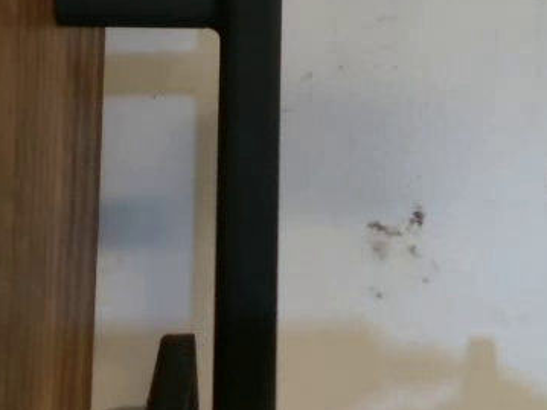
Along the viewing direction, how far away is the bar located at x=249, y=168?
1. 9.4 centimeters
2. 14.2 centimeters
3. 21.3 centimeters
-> 3.
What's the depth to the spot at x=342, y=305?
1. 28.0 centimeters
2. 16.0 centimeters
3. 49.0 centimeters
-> 1.
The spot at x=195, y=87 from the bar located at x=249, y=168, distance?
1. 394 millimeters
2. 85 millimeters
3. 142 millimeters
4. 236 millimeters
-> 2.
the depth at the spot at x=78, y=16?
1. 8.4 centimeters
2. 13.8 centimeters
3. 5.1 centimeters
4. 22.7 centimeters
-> 4.
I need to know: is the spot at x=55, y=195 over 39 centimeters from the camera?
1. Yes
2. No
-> 2.
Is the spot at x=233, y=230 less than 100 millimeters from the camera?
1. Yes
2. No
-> 2.
